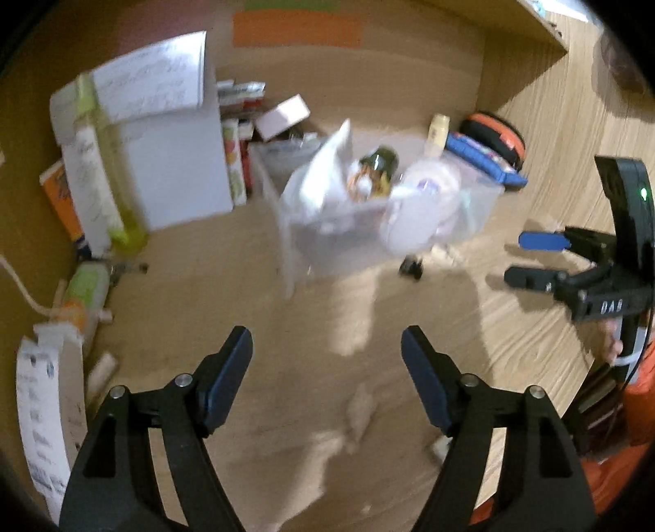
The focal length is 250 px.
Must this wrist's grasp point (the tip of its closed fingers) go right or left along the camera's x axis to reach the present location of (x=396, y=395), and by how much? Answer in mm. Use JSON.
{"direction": "right", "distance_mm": 46}

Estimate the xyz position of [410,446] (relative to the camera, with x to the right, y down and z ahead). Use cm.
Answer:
(5.2, 11.4, 12.2)

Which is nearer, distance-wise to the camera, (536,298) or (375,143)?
(536,298)

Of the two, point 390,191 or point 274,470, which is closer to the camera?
point 274,470

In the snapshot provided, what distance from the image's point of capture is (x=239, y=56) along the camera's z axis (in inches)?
10.08

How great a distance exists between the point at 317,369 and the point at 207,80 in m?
0.27

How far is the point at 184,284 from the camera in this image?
0.683 ft

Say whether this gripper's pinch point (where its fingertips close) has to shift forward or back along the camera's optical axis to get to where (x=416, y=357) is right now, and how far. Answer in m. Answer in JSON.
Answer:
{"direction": "back", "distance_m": 0.038}

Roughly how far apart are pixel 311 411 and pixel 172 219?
0.27m

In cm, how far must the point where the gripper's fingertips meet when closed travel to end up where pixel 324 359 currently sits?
4.8

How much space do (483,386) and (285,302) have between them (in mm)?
162

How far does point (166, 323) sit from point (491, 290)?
1.004 ft

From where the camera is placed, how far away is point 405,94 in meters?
0.39

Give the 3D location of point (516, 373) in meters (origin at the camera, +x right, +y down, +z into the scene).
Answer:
(0.157, 0.090, 0.152)

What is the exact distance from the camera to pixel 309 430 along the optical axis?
130 mm

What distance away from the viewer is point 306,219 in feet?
0.51

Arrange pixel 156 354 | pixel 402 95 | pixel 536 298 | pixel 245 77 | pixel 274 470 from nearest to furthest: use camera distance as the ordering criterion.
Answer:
pixel 274 470, pixel 156 354, pixel 536 298, pixel 245 77, pixel 402 95

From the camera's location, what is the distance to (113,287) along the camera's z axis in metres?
0.19

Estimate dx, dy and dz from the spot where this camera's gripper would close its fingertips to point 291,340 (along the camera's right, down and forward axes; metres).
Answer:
(-0.026, 0.020, 0.047)

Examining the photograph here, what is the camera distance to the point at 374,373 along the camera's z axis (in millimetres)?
160

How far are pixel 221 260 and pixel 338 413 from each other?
17.6 centimetres

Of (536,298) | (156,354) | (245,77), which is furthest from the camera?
(245,77)

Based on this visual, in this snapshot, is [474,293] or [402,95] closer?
[474,293]

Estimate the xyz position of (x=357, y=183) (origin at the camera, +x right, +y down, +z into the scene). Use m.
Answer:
(0.022, -0.061, 0.183)

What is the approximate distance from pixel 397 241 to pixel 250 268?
0.452 ft

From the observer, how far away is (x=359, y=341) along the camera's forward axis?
17.9cm

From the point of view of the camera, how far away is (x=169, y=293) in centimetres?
19.9
